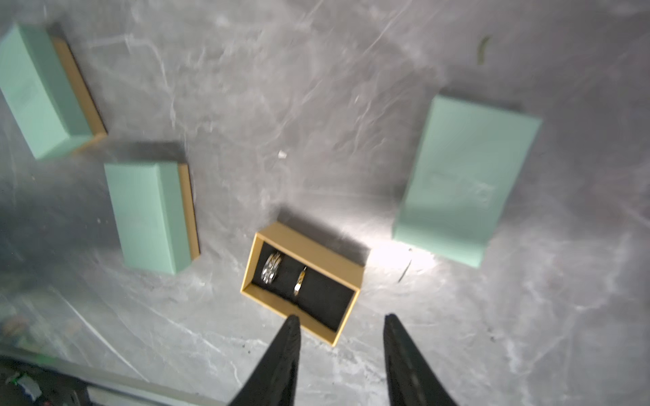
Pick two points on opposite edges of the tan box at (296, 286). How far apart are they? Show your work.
True size ≈ 5.9 cm
Opposite edges: (281, 315), (319, 244)
Apparent size = √((319 − 281)² + (315 − 244)²) = 81 px
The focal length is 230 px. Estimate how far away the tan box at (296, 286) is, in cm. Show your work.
Distance from the camera = focal length × true size / apparent size = 230 × 5.9 / 81 = 16.8 cm
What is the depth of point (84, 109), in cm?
18.7
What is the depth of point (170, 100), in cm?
17.8
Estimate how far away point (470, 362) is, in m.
0.161
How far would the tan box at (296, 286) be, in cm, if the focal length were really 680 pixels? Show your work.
Distance from the camera = focal length × true size / apparent size = 680 × 5.9 / 81 = 49.5 cm
